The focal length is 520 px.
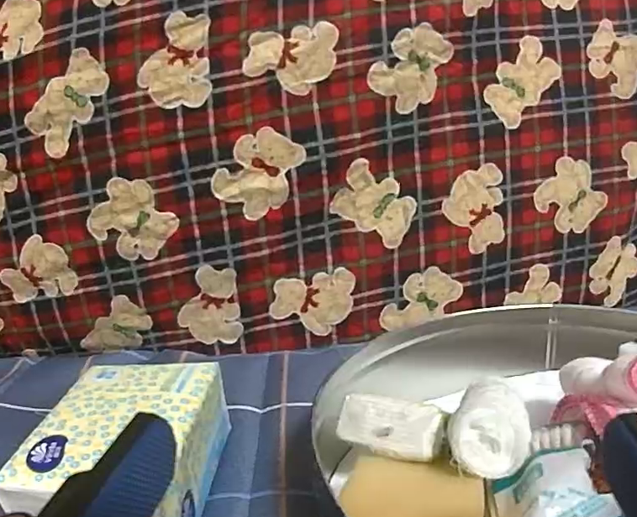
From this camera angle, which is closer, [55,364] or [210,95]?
[210,95]

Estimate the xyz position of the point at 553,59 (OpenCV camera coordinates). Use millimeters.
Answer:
(207, -184, 405)

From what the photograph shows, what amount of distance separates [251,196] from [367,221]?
10.1 cm

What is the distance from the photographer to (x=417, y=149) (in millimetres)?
424

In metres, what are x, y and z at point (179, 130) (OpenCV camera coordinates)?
(-0.111, -0.100, 0.387)

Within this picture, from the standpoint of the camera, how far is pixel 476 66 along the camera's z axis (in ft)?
1.336

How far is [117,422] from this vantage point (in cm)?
23.9

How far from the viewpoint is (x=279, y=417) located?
1.110ft

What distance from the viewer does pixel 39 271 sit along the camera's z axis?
40.7 cm

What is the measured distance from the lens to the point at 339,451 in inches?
9.13

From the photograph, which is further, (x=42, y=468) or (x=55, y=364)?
(x=55, y=364)

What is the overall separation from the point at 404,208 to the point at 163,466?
1.181 ft

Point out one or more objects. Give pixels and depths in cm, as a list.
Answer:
- tissue box [96, 406]: 25.6 cm
- bear-print red plaid cloth [267, 33]: 37.5 cm
- rolled white cloth [490, 432]: 19.1 cm
- yellow sponge [414, 516]: 17.8 cm

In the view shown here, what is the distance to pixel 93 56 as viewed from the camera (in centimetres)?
35.8

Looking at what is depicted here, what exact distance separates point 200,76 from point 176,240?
0.133 metres

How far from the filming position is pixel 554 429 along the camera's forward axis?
211 mm

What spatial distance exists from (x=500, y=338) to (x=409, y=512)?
17.8cm

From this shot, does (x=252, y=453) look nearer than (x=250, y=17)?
Yes
